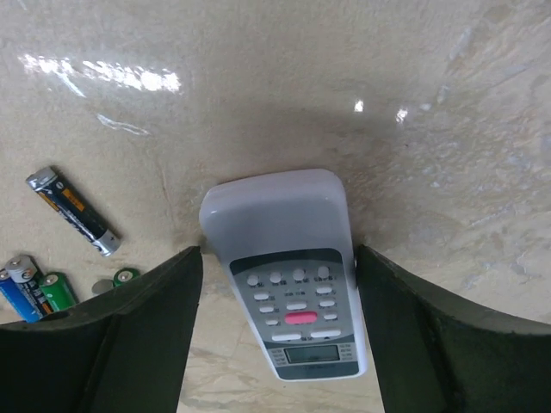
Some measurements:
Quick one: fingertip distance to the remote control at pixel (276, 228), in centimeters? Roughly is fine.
About 3cm from the remote control at pixel (276, 228).
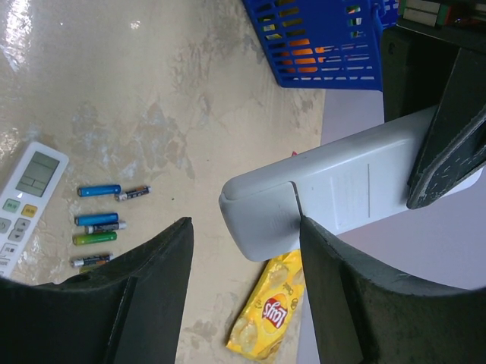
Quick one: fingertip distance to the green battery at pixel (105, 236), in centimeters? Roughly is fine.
About 24cm from the green battery at pixel (105, 236).
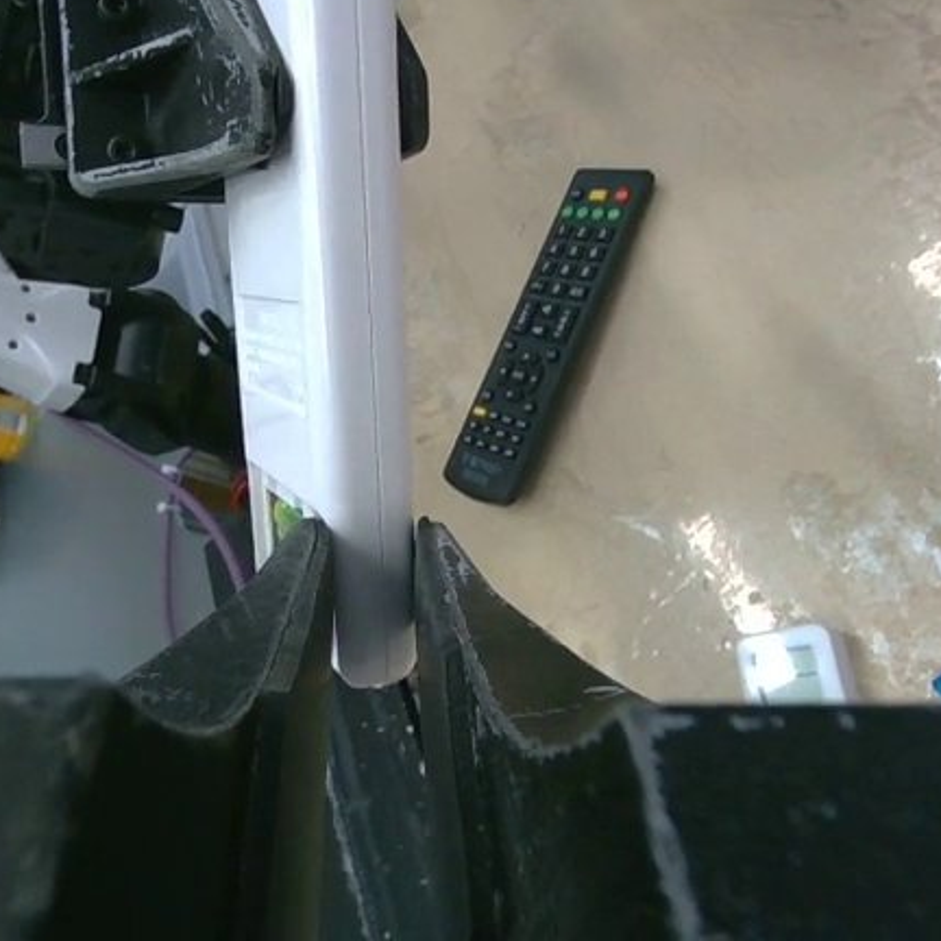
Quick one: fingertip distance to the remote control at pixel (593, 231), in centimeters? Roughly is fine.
About 32cm from the remote control at pixel (593, 231).
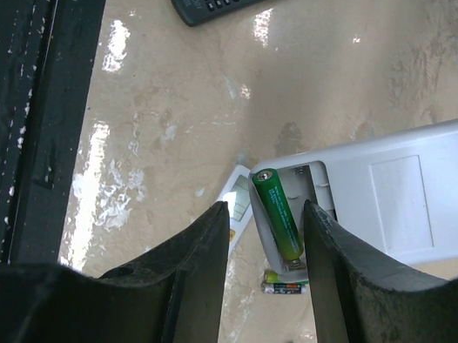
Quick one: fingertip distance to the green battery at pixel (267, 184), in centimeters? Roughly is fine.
About 2cm from the green battery at pixel (267, 184).
